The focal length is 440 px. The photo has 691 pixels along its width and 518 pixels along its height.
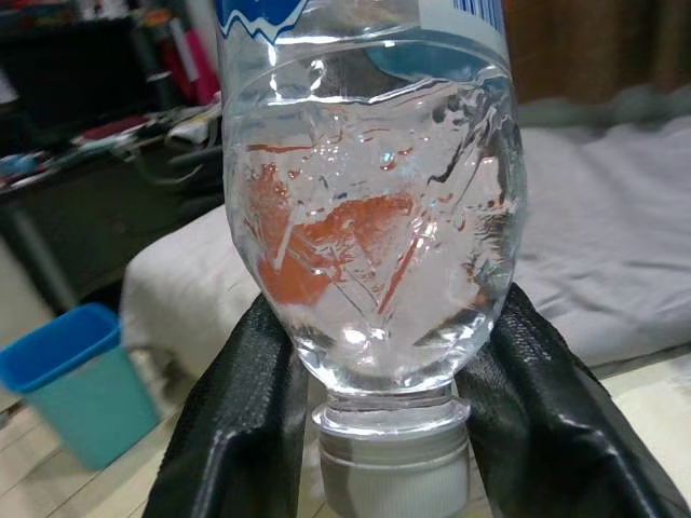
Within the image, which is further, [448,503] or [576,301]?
[576,301]

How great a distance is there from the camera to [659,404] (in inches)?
18.11

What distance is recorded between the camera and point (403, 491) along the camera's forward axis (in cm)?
6.9

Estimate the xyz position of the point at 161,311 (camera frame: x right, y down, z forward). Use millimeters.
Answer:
(-414, 110, 946)

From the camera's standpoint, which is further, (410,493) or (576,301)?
(576,301)

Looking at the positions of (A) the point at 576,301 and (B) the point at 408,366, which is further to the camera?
(A) the point at 576,301

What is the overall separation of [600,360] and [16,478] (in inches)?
51.67

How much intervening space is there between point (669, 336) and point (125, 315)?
1.038 m

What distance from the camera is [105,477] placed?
1.011m

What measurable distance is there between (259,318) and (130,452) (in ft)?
3.962

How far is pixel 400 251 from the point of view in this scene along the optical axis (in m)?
0.071

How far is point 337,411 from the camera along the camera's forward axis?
74mm

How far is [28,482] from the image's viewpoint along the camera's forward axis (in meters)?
1.040

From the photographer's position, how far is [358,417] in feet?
0.237

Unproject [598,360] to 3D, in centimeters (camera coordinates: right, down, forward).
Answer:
(27.7, 11.2, 48.6)

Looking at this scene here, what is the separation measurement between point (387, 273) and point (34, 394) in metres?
1.102

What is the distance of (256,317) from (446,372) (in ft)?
0.113

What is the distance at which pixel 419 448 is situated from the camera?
0.226 ft

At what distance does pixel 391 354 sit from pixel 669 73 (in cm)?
118.3

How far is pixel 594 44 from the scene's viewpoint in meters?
0.959

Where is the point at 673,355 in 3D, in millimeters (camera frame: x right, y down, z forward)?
(370, 108, 497)
